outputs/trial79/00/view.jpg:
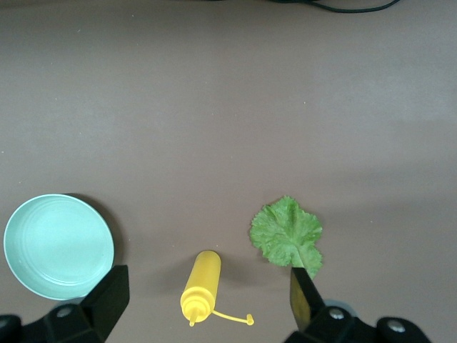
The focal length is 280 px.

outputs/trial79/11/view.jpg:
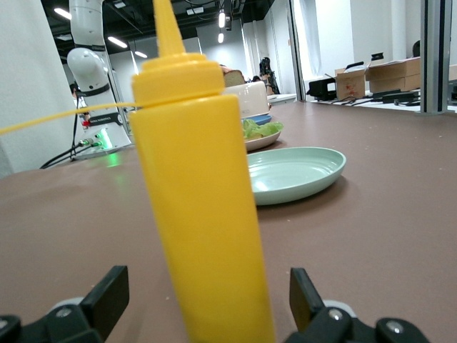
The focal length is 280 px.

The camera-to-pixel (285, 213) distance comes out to 298 millimeters.
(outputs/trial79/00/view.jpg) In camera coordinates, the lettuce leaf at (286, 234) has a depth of 490 millimeters.
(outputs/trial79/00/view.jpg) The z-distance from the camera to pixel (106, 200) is 503 millimeters.
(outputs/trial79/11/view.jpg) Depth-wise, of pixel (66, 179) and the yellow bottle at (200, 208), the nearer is the yellow bottle at (200, 208).
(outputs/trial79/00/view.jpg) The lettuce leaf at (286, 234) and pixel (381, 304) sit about 230 millimeters from each other.
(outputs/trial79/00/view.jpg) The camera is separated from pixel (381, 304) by 512 millimeters.
